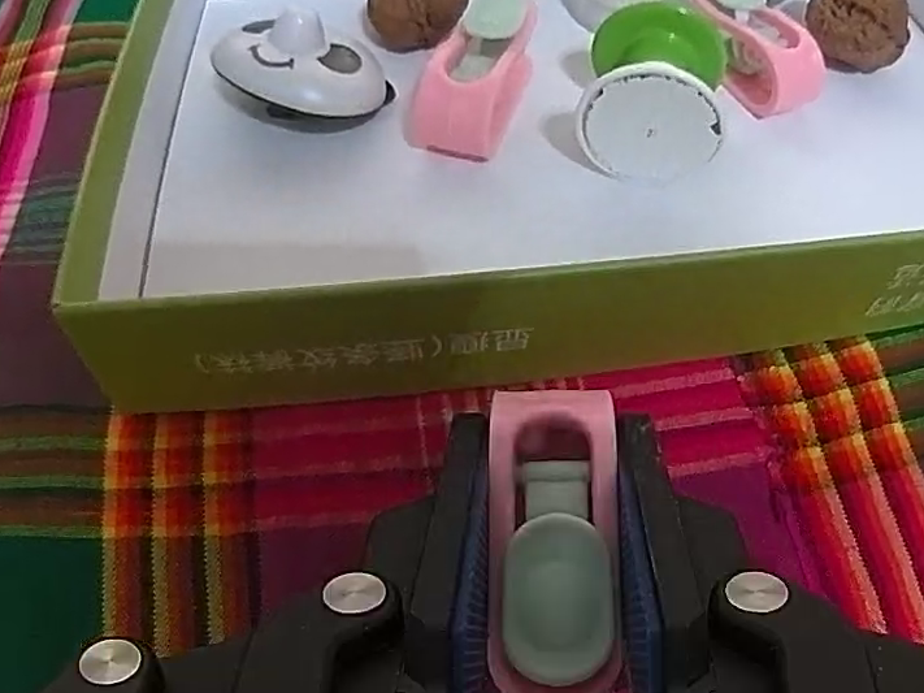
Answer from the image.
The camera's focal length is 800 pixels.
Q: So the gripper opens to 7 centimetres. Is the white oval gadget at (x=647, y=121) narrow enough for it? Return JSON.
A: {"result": true}
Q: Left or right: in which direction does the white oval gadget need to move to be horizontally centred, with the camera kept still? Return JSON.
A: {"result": "left"}
